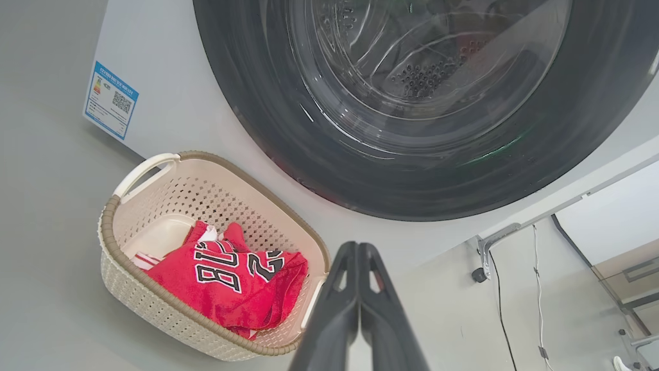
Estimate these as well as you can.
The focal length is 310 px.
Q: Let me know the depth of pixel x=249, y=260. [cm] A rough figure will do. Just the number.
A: 46
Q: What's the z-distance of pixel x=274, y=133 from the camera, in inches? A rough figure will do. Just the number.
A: 17
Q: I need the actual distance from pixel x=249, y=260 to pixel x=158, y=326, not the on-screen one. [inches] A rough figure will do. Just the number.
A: 5
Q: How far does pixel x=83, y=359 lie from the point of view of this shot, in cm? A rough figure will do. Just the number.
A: 35
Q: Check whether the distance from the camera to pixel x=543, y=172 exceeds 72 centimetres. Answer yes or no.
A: No.
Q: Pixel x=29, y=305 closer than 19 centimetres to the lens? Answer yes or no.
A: No.
